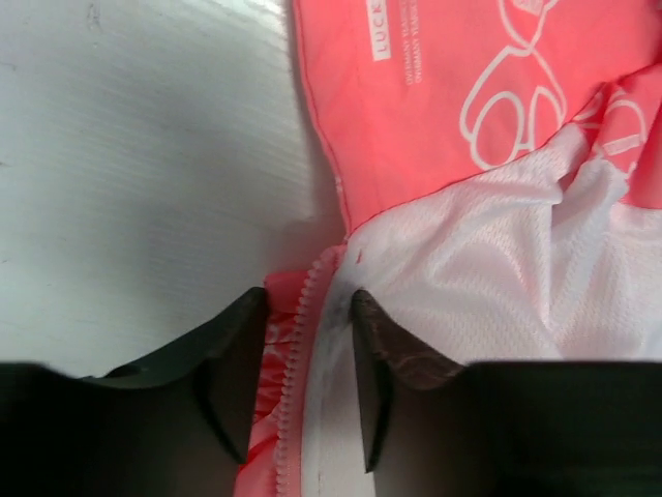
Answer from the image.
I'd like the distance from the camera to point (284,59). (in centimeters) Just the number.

12.3

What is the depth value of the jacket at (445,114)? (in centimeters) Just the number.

14.1

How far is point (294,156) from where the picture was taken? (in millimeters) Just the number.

137

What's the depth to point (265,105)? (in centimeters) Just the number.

12.7

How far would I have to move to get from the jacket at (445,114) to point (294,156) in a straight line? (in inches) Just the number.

2.2

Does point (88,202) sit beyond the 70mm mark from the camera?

yes

